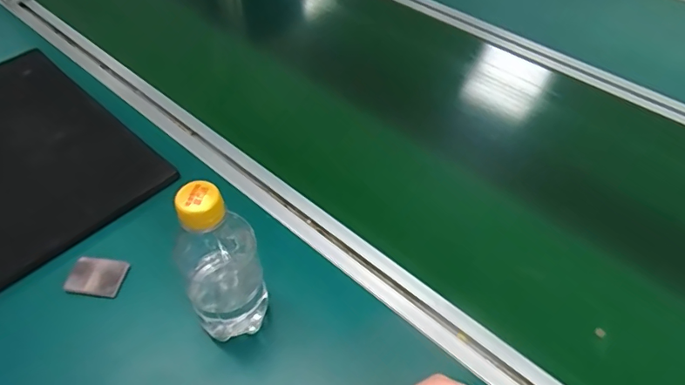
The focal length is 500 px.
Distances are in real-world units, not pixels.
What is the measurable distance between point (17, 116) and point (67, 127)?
0.048 meters

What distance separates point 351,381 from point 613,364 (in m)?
0.245

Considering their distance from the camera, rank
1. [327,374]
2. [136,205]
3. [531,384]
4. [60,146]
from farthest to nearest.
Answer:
1. [60,146]
2. [136,205]
3. [327,374]
4. [531,384]

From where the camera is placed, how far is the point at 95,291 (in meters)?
0.447

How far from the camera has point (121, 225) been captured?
19.89 inches

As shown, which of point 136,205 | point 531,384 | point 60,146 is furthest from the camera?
point 60,146

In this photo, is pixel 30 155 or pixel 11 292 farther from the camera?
pixel 30 155

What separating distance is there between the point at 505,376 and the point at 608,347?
127mm

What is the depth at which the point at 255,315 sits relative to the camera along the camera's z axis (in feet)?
1.393

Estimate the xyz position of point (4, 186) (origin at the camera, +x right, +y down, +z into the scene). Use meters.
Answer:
(-0.404, -0.007, 0.595)

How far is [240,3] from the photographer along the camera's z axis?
4.586 feet

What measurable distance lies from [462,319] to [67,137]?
48.2 centimetres

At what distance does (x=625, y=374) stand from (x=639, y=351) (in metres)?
0.025

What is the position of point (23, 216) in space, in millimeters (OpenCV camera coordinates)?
(-405, 30, 633)

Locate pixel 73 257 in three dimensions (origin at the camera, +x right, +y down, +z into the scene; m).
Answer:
(-0.259, 0.063, 0.481)

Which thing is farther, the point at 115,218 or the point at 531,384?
the point at 115,218

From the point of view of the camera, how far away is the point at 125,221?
51.2 cm

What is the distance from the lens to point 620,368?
1.509 feet

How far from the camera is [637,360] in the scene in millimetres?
459

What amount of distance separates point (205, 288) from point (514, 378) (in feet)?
0.886

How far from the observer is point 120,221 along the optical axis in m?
0.504

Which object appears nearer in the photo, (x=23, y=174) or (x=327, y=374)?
(x=327, y=374)

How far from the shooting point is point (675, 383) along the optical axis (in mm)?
443
